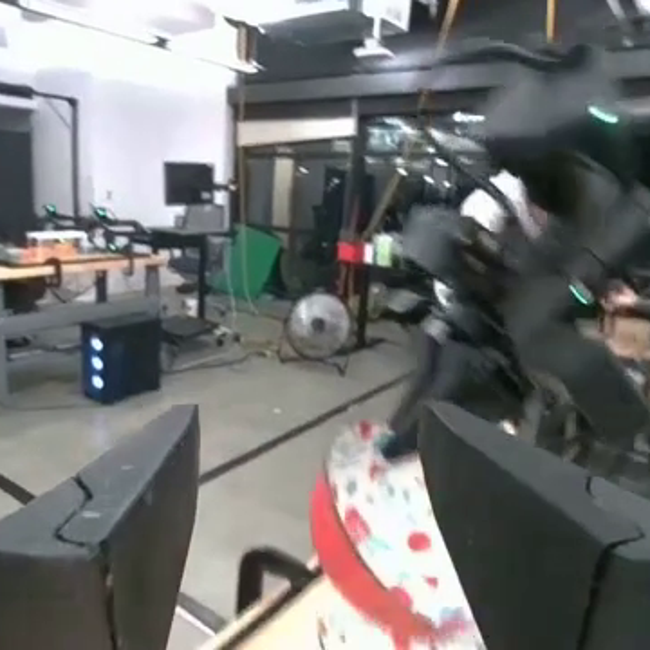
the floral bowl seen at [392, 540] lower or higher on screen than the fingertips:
lower
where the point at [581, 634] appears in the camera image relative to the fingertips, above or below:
below
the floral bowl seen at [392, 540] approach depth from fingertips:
15.6 centimetres
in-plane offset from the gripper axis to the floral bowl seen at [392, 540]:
5.8 centimetres to the right, 15.5 centimetres down
